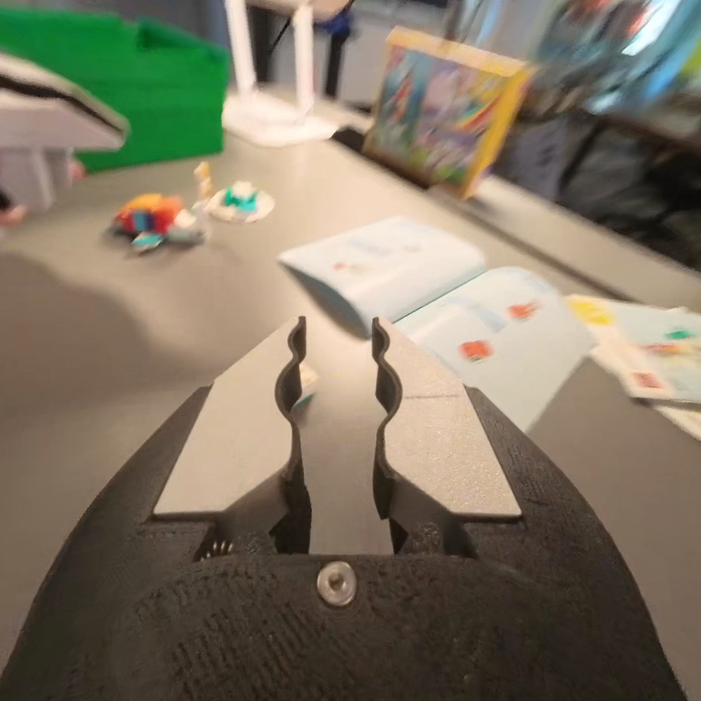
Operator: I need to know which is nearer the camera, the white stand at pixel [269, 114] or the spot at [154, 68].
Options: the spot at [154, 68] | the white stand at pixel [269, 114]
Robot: the spot at [154, 68]
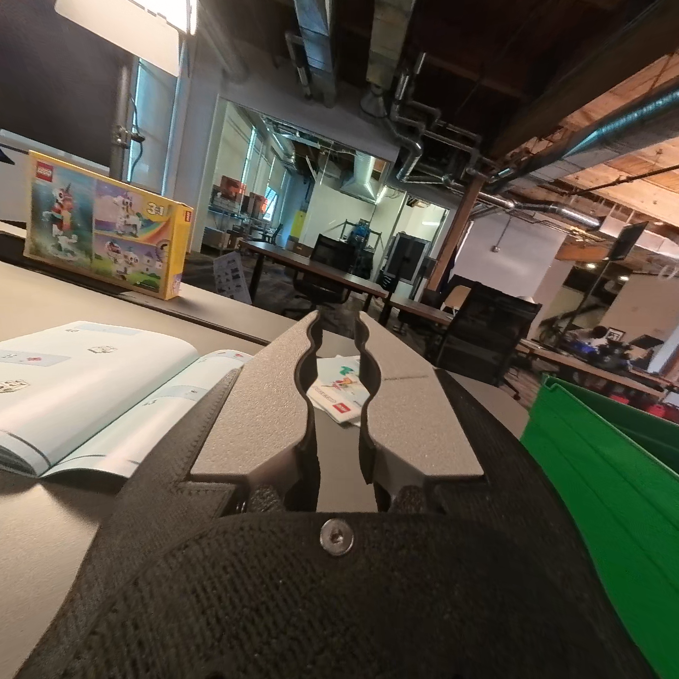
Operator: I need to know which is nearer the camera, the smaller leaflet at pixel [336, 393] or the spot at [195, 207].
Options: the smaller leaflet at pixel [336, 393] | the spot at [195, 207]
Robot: the smaller leaflet at pixel [336, 393]
